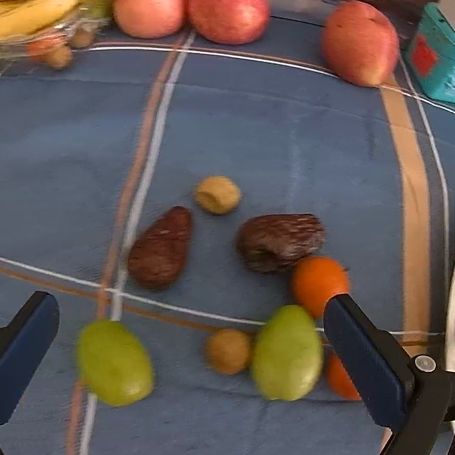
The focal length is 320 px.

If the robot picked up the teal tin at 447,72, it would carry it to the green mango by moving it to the left in the frame.
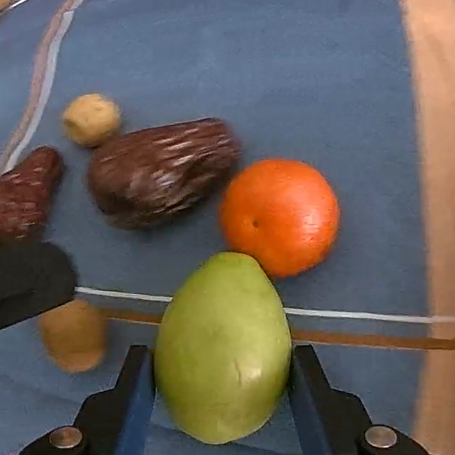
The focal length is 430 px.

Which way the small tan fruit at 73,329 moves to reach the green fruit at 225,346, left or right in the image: right.
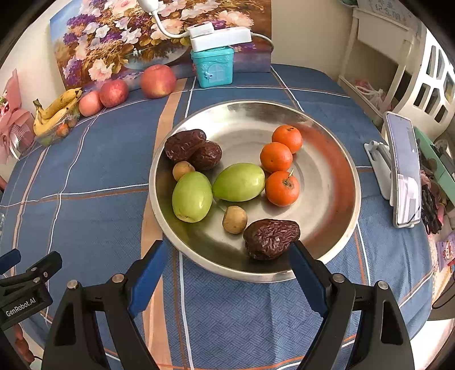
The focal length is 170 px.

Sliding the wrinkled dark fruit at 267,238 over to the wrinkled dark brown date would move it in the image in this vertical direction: up.
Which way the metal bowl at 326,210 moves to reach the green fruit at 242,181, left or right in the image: left.
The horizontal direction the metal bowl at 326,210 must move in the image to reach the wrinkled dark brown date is left.
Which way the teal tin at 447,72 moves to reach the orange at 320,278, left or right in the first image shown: left.
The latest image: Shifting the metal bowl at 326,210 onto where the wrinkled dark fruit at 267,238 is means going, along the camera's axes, 7.6 cm left, 1.8 cm down and 3.6 cm back.
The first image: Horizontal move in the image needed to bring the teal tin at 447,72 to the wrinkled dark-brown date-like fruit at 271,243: left.
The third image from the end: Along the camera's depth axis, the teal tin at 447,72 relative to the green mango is farther.
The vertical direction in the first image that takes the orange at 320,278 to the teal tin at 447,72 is up.
